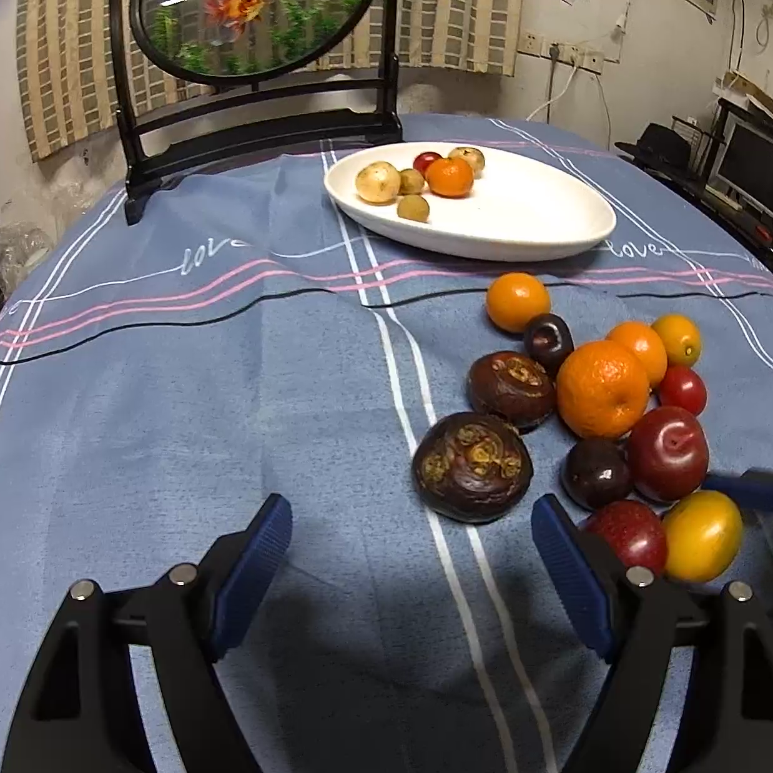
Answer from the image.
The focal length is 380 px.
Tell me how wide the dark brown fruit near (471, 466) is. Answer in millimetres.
43 millimetres.
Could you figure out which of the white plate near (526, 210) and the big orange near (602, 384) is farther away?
The white plate.
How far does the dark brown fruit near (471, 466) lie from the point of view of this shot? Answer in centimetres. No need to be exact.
13 centimetres.
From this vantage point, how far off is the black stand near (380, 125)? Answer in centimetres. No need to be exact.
42 centimetres.
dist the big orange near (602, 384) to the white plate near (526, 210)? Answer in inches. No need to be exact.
9 inches.
